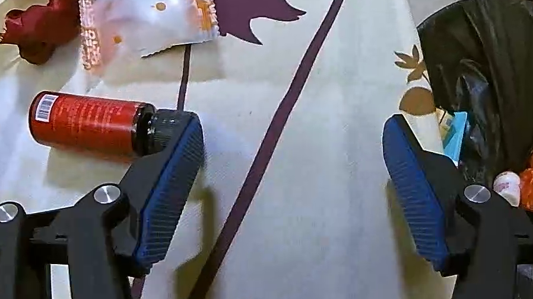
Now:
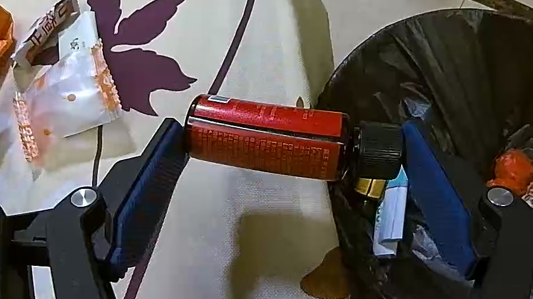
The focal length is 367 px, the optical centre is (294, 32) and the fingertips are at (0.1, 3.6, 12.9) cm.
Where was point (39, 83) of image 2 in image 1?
out of view
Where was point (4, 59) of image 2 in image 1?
out of view
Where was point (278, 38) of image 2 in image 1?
out of view
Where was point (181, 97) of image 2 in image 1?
[288, 28]
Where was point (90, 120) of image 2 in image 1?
[178, 36]
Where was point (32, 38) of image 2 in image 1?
out of view
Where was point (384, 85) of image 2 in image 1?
[446, 59]
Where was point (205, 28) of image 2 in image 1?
out of view
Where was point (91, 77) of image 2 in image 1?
out of view
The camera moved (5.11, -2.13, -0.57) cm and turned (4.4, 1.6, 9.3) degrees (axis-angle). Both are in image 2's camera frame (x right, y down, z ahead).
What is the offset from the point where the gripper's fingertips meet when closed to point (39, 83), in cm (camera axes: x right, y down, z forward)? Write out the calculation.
Match in image 1: out of view, so can't triangulate
Depth ~ 16.8 cm
Right of the camera ~ -14.3 cm
Down from the camera ~ 2.9 cm
From the fingertips = (right, down, depth) - fingertips = (-14.3, 2.9, 16.8) - (0.1, 3.6, 12.9) = (-14.4, -0.7, 3.9) cm
Between the fingers? no
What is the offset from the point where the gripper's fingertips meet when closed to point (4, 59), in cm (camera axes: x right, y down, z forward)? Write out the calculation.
Match in image 1: out of view, so can't triangulate
Depth ~ 21.3 cm
Right of the camera ~ -21.9 cm
Down from the camera ~ 2.1 cm
From the fingertips = (right, down, depth) - fingertips = (-21.9, 2.1, 21.3) - (0.1, 3.6, 12.9) = (-22.0, -1.5, 8.4) cm
Between the fingers? no
